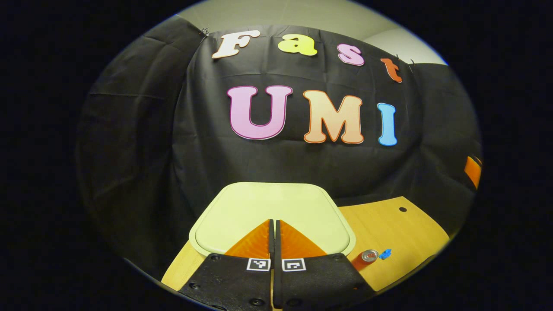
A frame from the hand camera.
What is the distance between the camera and the point at column 383, row 94?
(A) 0.974 meters
(B) 0.283 meters
(C) 0.525 meters
(C) 0.525 meters
Please report the distance between the lens and the pale green flat lid seen at column 259, row 207.
(A) 0.050 meters
(B) 0.098 meters
(C) 0.193 meters
(D) 0.025 meters
(C) 0.193 meters
depth of the point at column 164, row 152
(A) 0.062 meters
(B) 0.256 meters
(C) 0.522 meters
(D) 0.126 meters
(C) 0.522 meters
Give me the range from the camera to the point at column 242, row 246.
(A) 0.140 meters
(B) 0.230 meters
(C) 0.085 meters
(C) 0.085 meters
How far into the scene is the point at column 236, row 238, counting from the camera?
(A) 0.120 meters
(B) 0.465 meters
(C) 0.916 meters
(D) 0.236 meters
(A) 0.120 meters
I need to know: is the point at column 247, row 215 nearer the camera than the point at column 364, row 181 is?
(A) No
(B) Yes
(B) Yes
Give the 3D distance separating the point at column 247, row 215 and the pale green flat lid seen at column 259, row 207.
(A) 0.059 meters
(B) 0.027 meters
(B) 0.027 meters
